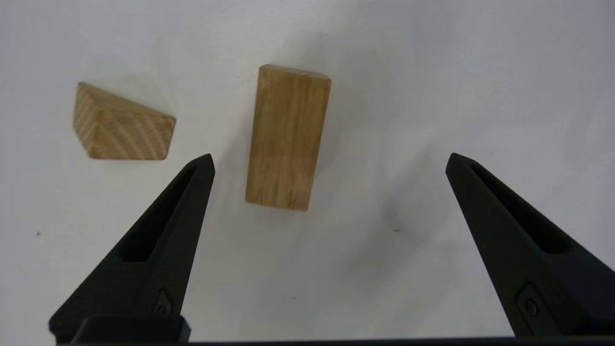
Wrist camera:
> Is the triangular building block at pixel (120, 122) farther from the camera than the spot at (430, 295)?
No.
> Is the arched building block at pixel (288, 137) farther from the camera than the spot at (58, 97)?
No.
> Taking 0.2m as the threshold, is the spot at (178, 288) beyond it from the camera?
No.
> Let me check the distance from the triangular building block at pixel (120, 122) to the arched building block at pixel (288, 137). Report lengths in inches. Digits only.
3.0
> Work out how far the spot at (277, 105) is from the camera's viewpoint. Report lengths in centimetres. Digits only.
12.5
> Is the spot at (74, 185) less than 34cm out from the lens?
Yes.
